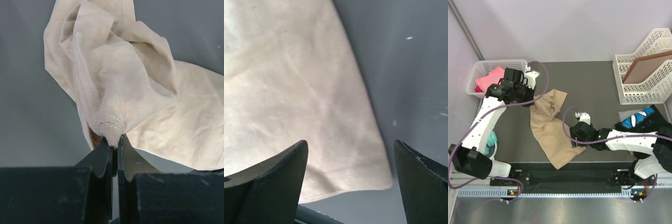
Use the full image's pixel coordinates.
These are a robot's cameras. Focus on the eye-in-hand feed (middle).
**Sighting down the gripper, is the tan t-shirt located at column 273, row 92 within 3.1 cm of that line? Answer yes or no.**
No

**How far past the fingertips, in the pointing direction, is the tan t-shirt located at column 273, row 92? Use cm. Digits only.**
5.9

